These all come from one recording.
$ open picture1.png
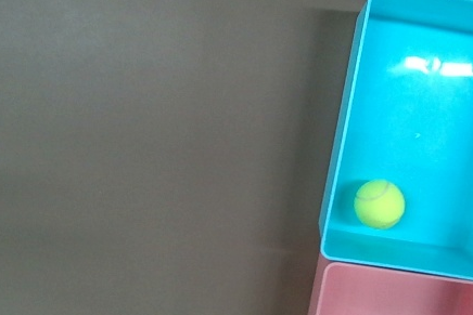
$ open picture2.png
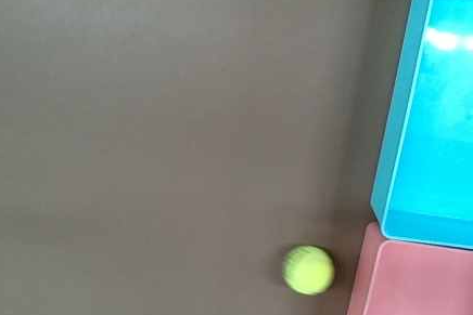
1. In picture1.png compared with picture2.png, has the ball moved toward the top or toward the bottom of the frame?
toward the top
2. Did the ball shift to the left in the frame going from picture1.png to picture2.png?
yes
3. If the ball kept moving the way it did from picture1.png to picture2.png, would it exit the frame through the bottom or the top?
the bottom
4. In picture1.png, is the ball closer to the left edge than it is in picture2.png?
no
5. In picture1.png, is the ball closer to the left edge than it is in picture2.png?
no
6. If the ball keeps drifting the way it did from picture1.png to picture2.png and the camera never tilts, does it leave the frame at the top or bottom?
bottom
